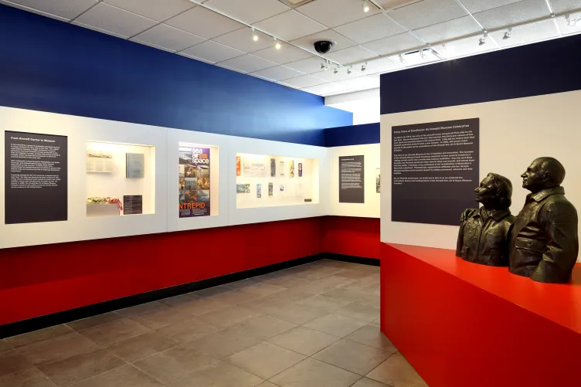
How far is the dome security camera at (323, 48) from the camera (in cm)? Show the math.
Edges: (313, 44), (334, 44)
True size ~ 30.5 cm
Apparent size = 334 - 313 = 21 px
Focal length ~ 390 px
Distance from the camera = focal length * true size / apparent size = 390 * 30.5 / 21 = 566.4 cm
